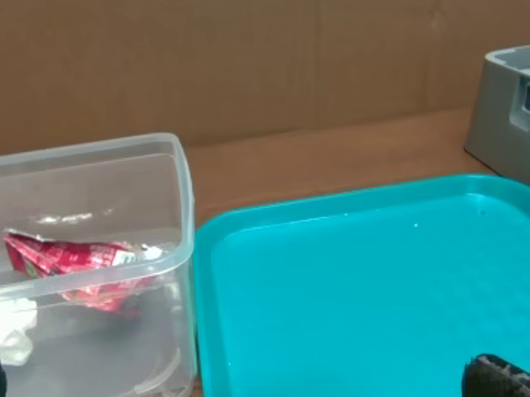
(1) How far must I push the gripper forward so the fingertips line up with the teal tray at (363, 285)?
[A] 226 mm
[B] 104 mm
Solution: [A] 226 mm
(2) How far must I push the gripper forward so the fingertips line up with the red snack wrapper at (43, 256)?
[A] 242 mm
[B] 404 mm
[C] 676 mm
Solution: [A] 242 mm
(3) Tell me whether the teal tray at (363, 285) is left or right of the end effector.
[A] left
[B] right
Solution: [B] right
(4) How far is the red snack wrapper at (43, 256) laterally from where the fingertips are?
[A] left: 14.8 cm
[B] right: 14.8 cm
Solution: [A] left: 14.8 cm
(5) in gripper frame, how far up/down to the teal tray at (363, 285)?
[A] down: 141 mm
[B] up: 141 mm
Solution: [A] down: 141 mm
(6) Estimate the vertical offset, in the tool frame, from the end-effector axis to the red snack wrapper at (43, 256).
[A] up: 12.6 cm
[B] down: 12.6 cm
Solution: [B] down: 12.6 cm
